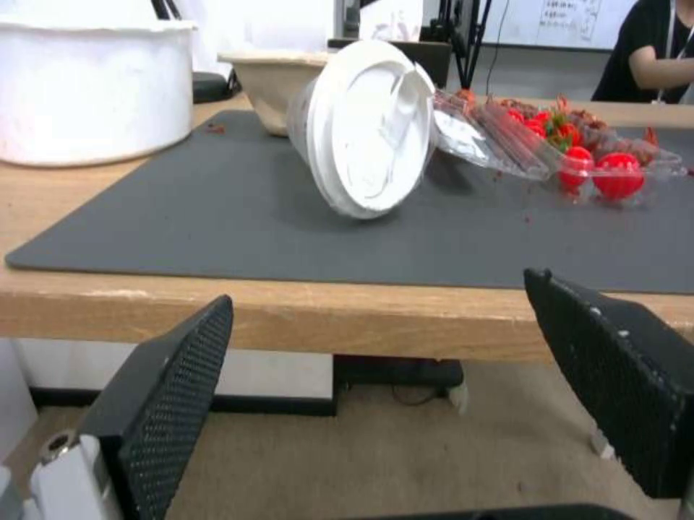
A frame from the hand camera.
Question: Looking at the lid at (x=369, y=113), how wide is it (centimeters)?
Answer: 8.3 cm

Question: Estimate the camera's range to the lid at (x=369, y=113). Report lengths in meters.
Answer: 0.216 m

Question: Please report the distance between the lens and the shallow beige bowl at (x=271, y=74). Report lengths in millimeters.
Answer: 374 mm

